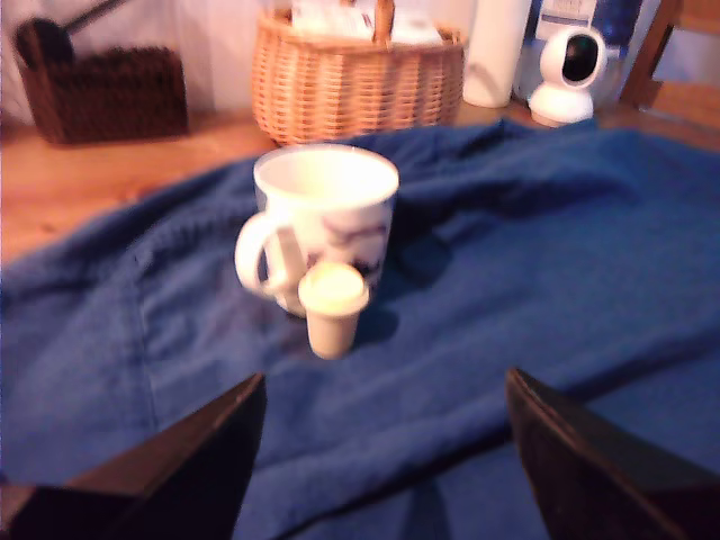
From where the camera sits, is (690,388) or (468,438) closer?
(468,438)

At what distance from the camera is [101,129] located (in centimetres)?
50.3

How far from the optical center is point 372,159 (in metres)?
0.315

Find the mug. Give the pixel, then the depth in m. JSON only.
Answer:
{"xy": [326, 215], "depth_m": 0.262}

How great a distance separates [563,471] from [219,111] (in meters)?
0.619

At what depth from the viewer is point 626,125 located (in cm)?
69.1

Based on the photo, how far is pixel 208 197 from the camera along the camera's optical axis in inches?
14.45

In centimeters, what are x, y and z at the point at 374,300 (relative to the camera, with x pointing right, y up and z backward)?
(0.7, -1.7, -32.1)

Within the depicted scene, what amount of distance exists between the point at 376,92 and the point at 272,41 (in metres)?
0.105

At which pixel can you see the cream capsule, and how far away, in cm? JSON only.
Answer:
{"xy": [333, 311], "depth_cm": 25.0}

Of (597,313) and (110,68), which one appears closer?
(597,313)

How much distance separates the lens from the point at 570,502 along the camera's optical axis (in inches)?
3.67

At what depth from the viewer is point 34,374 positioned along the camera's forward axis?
0.245 metres

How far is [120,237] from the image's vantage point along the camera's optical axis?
32.8 cm

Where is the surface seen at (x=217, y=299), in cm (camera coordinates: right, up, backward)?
(-8.7, -1.5, -30.4)

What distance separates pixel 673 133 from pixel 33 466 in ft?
2.512

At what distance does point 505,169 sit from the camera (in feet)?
1.340

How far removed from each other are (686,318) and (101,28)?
0.585 m

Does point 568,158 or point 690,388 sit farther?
point 568,158
